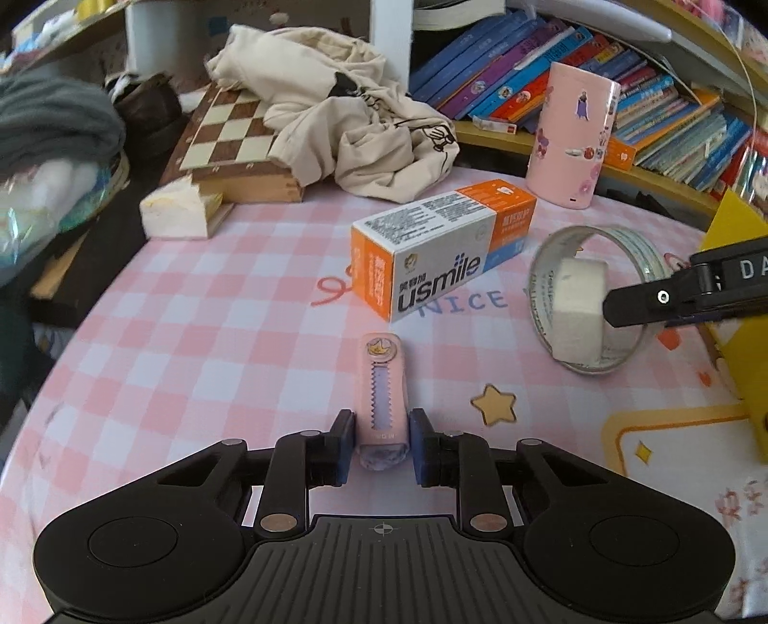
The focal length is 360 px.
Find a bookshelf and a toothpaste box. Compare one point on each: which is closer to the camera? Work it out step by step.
Bookshelf: pixel (518, 144), depth: about 40.1 cm
Toothpaste box: pixel (417, 250), depth: about 19.4 cm
Depths: 19.4 < 40.1
Closer to the camera: toothpaste box
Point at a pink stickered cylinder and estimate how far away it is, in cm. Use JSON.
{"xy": [577, 115], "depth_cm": 28.5}
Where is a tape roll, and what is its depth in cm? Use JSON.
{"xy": [614, 356], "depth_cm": 17.4}
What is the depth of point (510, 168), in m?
0.44
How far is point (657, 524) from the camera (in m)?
0.05
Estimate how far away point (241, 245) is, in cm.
27.7
